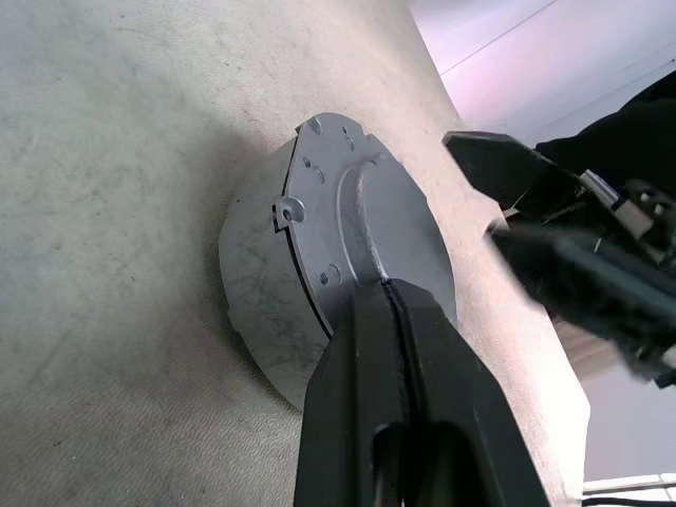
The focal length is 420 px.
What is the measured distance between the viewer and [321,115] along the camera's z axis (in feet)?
0.416

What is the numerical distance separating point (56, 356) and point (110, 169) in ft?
0.163

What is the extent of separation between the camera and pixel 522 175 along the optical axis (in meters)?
0.184

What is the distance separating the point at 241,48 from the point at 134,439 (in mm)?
158

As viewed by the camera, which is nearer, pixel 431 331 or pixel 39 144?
pixel 431 331

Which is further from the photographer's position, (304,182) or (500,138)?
(500,138)

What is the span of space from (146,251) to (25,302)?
30mm

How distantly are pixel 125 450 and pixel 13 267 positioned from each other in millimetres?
44

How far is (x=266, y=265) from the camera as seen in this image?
9.9 cm

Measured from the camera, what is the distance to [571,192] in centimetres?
18.5

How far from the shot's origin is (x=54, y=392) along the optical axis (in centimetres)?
8.0

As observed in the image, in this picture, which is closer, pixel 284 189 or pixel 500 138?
pixel 284 189

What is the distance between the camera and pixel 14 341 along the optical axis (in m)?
0.078

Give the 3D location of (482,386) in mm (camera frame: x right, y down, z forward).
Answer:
(22, 20, 63)

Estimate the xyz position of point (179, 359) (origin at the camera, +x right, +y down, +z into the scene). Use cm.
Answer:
(-4.0, 2.6, 10.3)

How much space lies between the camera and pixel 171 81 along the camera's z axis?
0.138 meters

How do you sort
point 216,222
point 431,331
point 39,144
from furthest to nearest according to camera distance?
1. point 216,222
2. point 39,144
3. point 431,331

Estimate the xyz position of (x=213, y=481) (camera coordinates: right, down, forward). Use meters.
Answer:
(-0.030, 0.054, 0.099)

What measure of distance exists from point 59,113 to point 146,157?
23 mm

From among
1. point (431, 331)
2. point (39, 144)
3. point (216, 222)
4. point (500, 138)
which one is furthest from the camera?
point (500, 138)

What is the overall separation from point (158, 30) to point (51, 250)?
0.307 ft

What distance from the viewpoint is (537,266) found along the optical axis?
12.4 cm

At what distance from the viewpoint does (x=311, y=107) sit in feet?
0.701
